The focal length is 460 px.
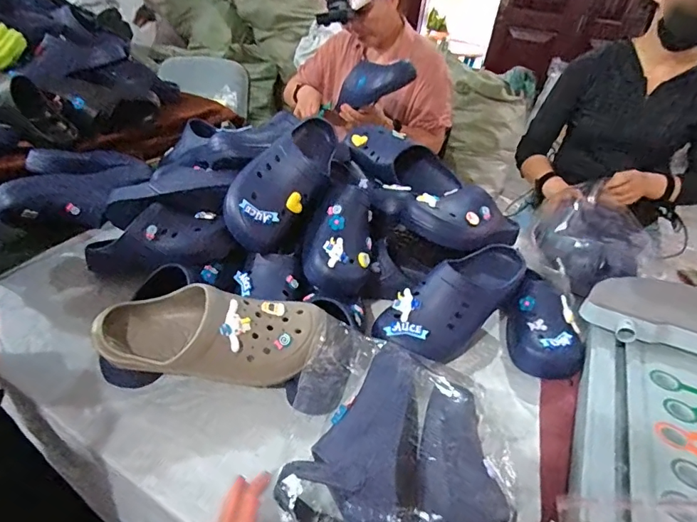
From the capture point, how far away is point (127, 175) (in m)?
0.93

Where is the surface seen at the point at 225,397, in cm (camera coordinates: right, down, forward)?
(-17.1, 18.9, 62.9)

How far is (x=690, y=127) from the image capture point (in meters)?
1.20

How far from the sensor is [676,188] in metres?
1.18

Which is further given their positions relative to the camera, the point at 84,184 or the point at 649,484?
the point at 84,184

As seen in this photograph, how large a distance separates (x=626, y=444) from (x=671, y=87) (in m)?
1.01

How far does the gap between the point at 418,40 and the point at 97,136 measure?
3.089ft

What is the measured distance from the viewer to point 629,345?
28.42 inches

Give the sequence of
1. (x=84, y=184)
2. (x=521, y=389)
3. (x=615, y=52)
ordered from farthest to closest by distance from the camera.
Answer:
(x=615, y=52), (x=84, y=184), (x=521, y=389)

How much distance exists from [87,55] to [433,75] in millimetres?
932

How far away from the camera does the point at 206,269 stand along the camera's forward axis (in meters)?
0.72

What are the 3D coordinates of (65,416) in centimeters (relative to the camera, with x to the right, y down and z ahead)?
(-36.7, 20.2, 58.0)

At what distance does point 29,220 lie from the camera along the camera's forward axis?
2.698ft

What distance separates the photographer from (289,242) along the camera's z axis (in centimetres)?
78.9

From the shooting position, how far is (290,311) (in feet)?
2.03

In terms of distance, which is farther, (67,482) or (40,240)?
(40,240)

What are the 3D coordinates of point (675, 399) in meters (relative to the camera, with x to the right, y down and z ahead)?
(0.440, 0.187, 0.639)

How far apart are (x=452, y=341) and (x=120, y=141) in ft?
3.00

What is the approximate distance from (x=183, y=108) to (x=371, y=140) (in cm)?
65.1

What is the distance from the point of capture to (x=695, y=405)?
63.3cm

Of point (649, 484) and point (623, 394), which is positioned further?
point (623, 394)

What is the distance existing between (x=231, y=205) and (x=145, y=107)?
63.2cm

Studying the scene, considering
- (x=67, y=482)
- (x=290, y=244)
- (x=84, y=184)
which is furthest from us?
(x=84, y=184)
